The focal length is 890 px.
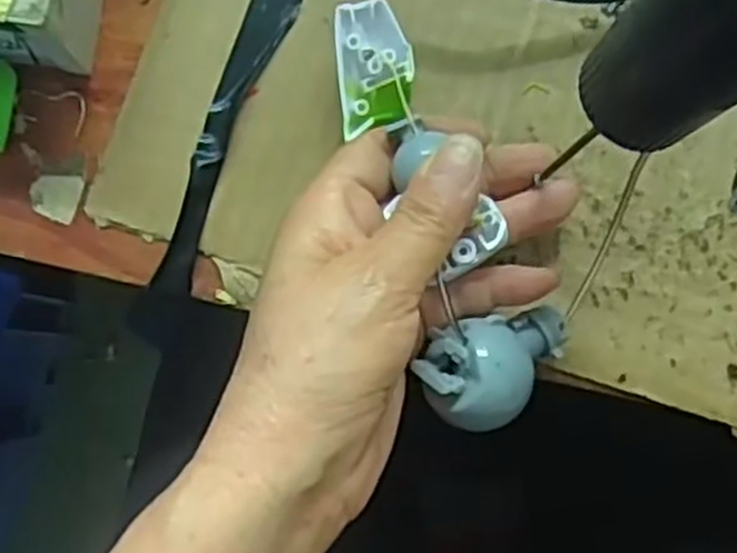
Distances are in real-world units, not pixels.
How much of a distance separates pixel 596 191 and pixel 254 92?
12.7 cm

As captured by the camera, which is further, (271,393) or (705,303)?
(705,303)

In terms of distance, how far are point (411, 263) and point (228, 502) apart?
8.1cm

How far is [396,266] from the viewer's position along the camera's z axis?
0.817 ft

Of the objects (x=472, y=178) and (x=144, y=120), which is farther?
(x=144, y=120)

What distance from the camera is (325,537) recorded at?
25.4cm

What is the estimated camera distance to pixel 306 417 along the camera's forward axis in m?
0.234

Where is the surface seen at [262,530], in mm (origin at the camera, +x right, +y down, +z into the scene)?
(-28, 66, 236)

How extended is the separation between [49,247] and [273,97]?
94 millimetres

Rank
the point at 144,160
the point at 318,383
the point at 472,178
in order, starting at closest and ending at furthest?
the point at 318,383
the point at 472,178
the point at 144,160

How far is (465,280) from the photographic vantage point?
29.3 centimetres

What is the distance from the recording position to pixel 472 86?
0.321 m

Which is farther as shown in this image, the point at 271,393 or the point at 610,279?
the point at 610,279

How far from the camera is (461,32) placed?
322mm

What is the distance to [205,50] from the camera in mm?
313

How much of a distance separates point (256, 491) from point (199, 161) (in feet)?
0.416

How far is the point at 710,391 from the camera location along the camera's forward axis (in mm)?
316

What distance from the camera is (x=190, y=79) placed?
313 millimetres

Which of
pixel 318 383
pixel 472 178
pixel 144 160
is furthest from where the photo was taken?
pixel 144 160

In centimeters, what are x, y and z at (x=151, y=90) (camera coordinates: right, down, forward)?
(-7.6, -6.6, 31.6)

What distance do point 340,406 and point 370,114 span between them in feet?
0.358

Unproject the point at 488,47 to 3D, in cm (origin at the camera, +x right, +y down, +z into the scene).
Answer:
(4.4, -8.3, 32.2)

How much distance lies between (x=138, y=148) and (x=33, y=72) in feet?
0.146
